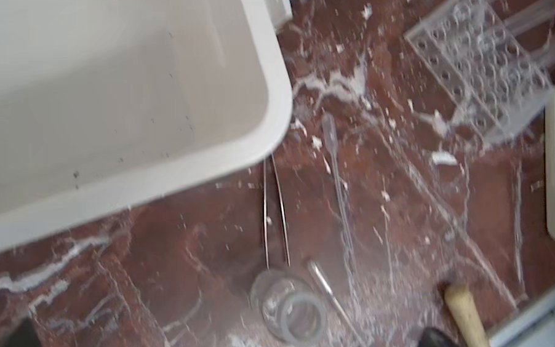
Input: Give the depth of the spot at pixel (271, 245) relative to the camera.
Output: ~15.2 in
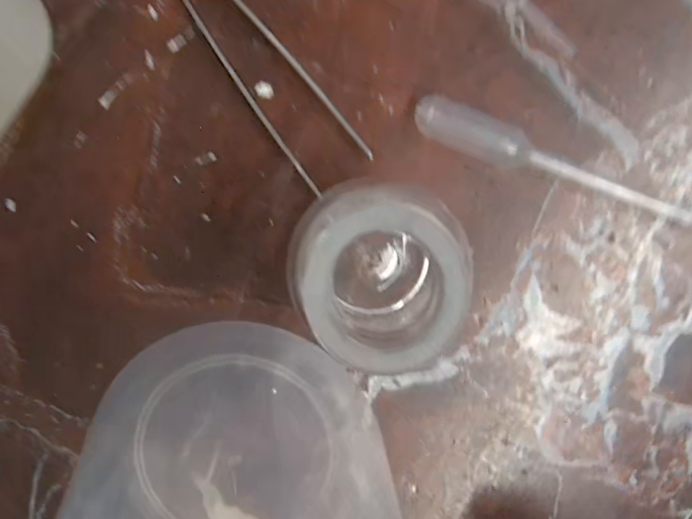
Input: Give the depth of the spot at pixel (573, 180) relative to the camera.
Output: ~8.9 in
